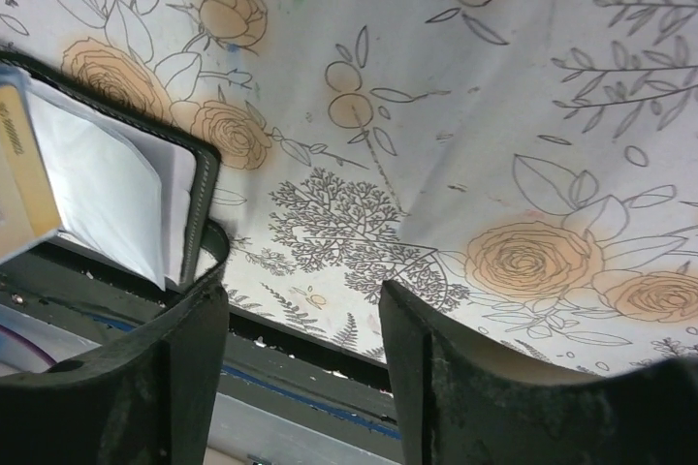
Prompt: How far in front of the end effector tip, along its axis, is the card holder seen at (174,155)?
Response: 1.5 in ahead.

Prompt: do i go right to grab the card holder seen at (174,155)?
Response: No

